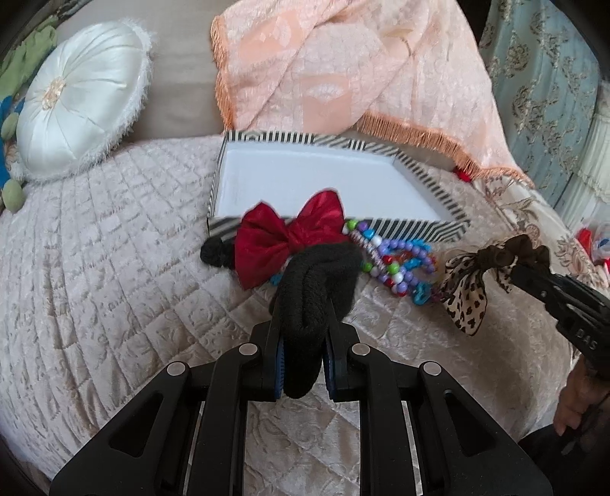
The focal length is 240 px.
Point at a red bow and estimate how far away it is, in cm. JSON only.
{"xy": [265, 240], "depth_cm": 17.4}
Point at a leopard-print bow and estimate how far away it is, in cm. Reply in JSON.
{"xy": [462, 286], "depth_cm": 16.5}
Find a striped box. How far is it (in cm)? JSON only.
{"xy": [433, 231], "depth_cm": 25.4}
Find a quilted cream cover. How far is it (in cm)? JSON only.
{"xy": [109, 292], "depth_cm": 15.1}
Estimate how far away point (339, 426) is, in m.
0.12
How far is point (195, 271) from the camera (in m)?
0.19
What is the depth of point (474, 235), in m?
0.31
